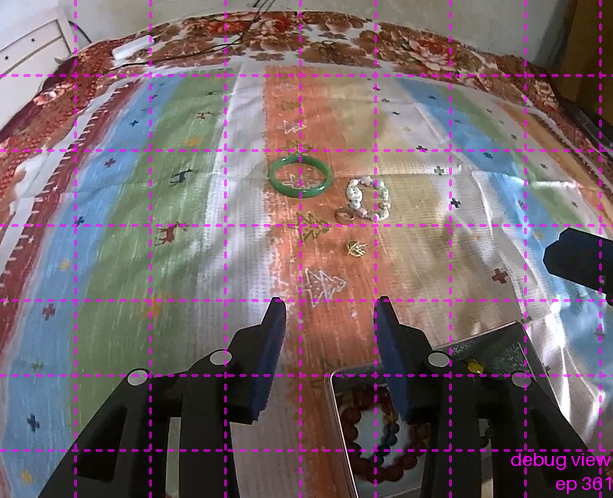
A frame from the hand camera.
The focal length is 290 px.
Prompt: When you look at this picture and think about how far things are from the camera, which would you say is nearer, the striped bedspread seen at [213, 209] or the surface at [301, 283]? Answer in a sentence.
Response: Weighing the striped bedspread seen at [213, 209] against the surface at [301, 283] for camera distance, the nearer is the surface at [301, 283].

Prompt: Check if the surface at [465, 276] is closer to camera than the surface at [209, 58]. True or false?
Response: true

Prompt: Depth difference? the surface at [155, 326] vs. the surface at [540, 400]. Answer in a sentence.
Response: In this image, the surface at [155, 326] is behind the surface at [540, 400] by roughly 15.3 cm.

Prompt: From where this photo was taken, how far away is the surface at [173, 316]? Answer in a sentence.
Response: The depth of the surface at [173, 316] is 21.0 cm.

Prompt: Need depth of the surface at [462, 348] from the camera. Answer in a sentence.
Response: The distance between the lens and the surface at [462, 348] is 15.2 cm.

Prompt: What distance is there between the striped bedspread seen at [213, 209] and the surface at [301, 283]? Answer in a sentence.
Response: distance from the striped bedspread seen at [213, 209] to the surface at [301, 283] is roughly 12.5 cm

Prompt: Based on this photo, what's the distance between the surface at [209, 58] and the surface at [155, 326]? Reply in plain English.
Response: Straight-line distance, the surface at [209, 58] to the surface at [155, 326]: 69.0 cm.

